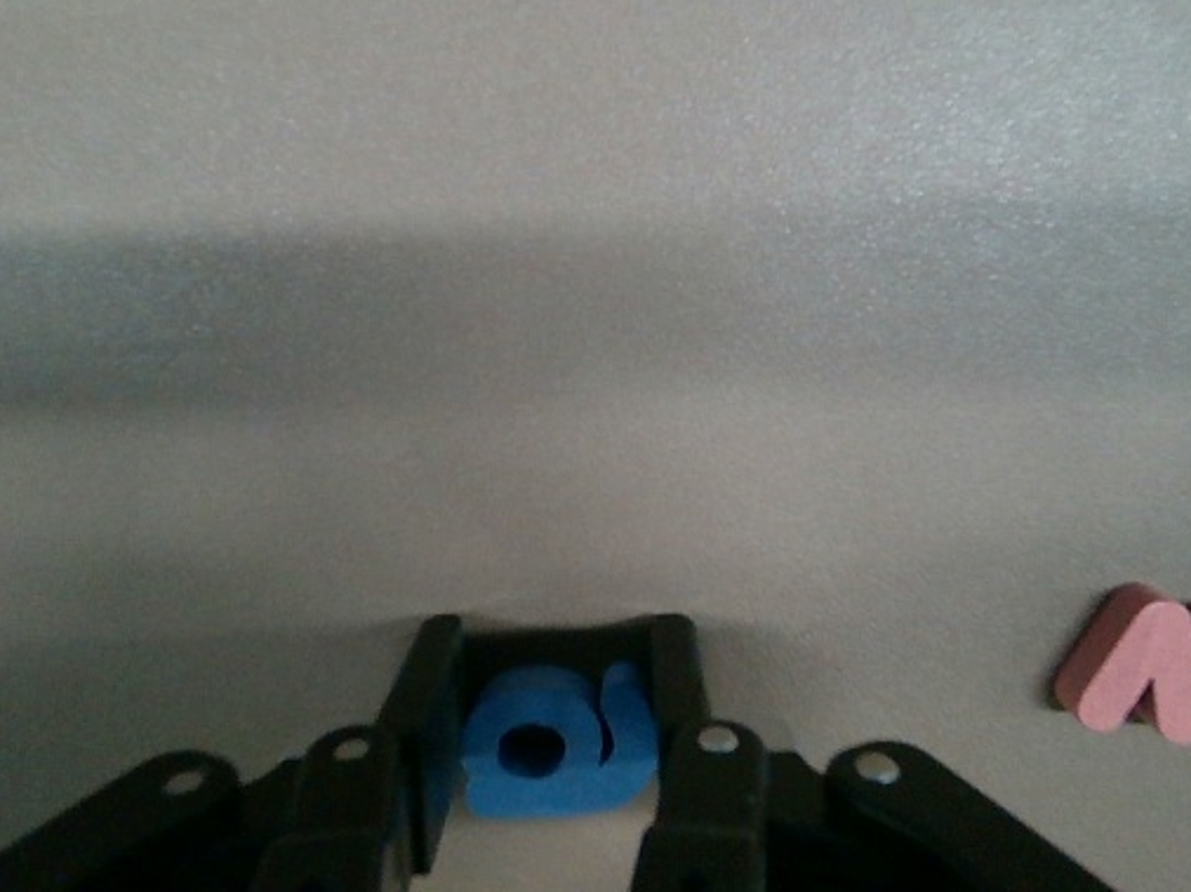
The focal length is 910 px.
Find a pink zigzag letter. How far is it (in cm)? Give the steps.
Pixel: (1142, 638)
Endpoints: (1169, 737), (1190, 607)
Apparent size = sqrt((1190 - 1169)**2 + (737 - 607)**2) = 132 px
Physical size ~ 2.2 cm
Depth = focal length * physical size / apparent size = 910 * 2.2 / 132 = 15.2 cm
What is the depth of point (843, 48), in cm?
14.5
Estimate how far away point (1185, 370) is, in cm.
15.0
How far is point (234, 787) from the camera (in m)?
0.111
